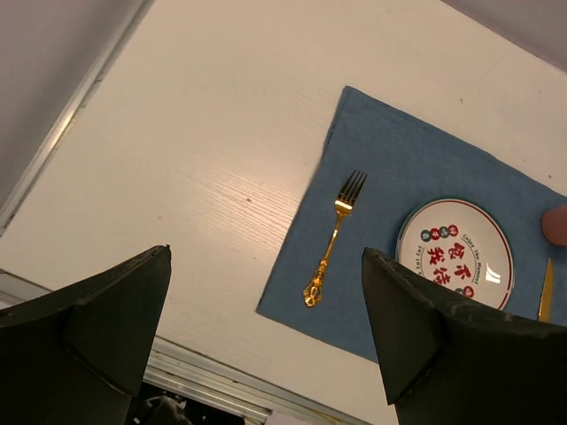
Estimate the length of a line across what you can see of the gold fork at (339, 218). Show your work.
Actual span ≈ 20.9 cm
Edge pixels: (307, 305), (357, 171)
Apparent span = sqrt((357 - 307)^2 + (305 - 171)^2) = 143 px
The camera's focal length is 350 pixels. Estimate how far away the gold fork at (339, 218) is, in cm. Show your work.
Depth = focal length * actual span / apparent span = 350 * 20.9 / 143 = 51.2 cm
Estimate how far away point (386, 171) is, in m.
0.530
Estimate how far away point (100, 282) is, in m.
0.101
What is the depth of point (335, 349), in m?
0.469
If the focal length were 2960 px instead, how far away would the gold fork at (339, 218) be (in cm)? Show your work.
Depth = focal length * actual span / apparent span = 2960 * 20.9 / 143 = 432.6 cm
